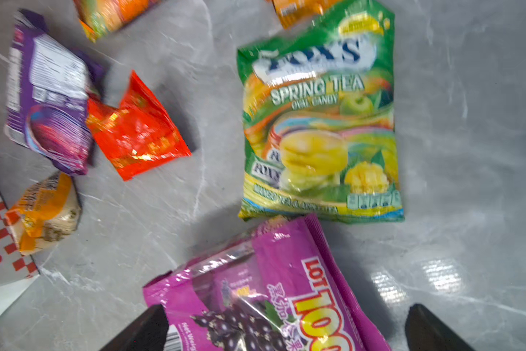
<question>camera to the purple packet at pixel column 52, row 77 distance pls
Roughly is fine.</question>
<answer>About 26 cm.</answer>
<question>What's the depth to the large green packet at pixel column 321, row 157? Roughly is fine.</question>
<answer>About 18 cm.</answer>
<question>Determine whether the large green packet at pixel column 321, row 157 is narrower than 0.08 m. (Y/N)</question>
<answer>N.</answer>
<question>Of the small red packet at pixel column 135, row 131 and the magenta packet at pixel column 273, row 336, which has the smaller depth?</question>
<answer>The magenta packet.</answer>
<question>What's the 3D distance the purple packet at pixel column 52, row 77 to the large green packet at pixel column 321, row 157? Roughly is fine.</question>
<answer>About 29 cm.</answer>
